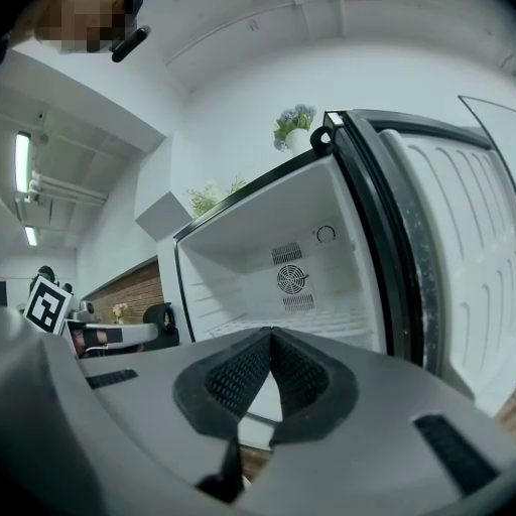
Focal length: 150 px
Q: What width must the gripper clear to close on the round fan grille at (292, 278) (centimetres)? Digits only.
A: 7.8
Q: The round fan grille at (292, 278) — depth (centimetres)? Digits only.
A: 39.9
Q: At what distance from the camera does the fridge at (386, 241) appear (centimetres)? Digits only.
A: 10.5
